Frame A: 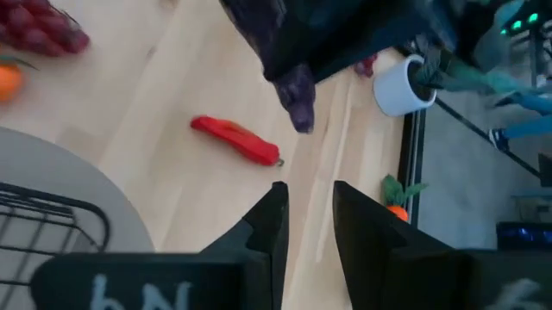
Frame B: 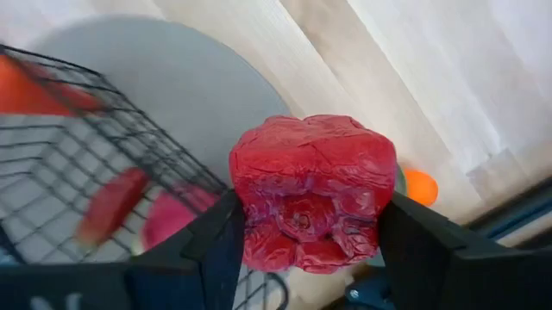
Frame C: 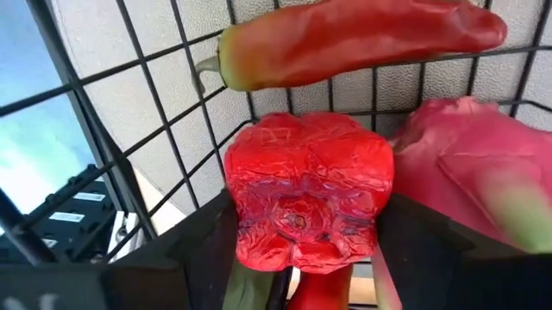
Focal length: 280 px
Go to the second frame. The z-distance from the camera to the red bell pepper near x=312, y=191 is 9.1 centimetres.
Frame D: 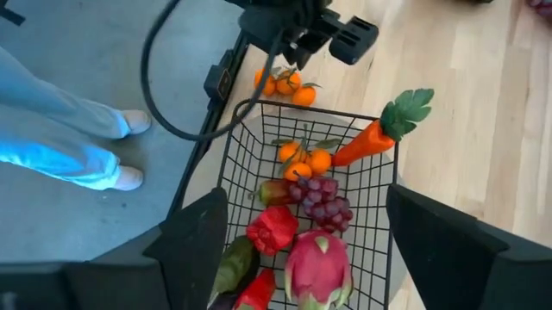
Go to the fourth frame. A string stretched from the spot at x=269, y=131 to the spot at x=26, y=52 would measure 143.4 centimetres.
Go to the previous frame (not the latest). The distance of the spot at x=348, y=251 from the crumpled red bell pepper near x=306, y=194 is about 2.5 centimetres.
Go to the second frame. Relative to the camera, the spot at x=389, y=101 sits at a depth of 26.9 centimetres.
